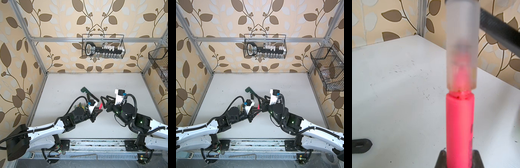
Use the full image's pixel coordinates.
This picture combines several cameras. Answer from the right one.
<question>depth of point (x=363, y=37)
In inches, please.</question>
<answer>about 24.4 in</answer>
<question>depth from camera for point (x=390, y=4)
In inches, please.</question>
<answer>about 25.1 in</answer>
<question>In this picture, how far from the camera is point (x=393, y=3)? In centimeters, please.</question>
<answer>about 64.9 cm</answer>
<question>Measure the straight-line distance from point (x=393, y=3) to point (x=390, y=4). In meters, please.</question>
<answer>about 0.021 m</answer>
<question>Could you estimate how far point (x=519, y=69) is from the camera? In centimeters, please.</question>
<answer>about 55.5 cm</answer>
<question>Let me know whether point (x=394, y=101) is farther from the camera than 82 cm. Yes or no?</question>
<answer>no</answer>
